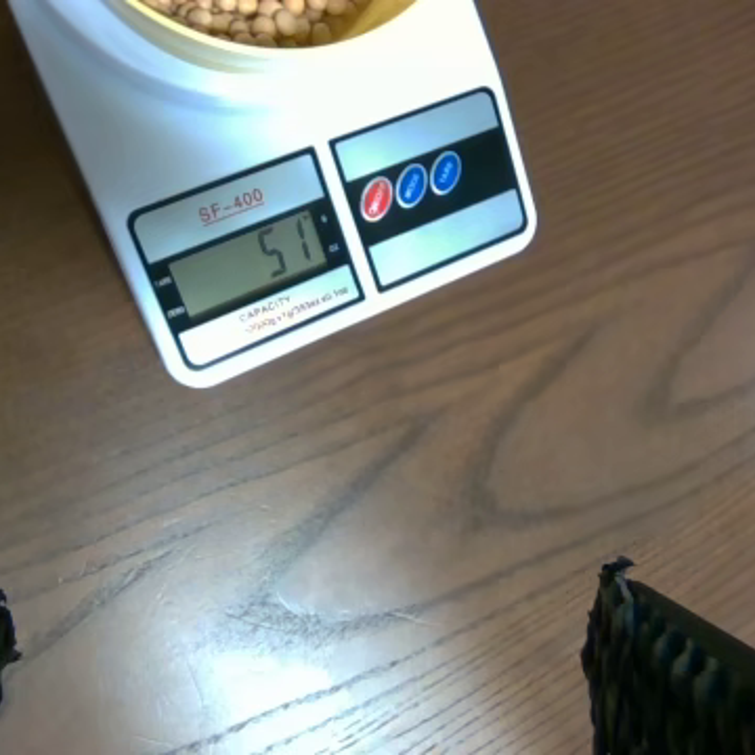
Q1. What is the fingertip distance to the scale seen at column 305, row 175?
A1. 168 mm in a straight line.

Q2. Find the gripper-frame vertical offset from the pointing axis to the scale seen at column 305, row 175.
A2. Shift 32 mm up.

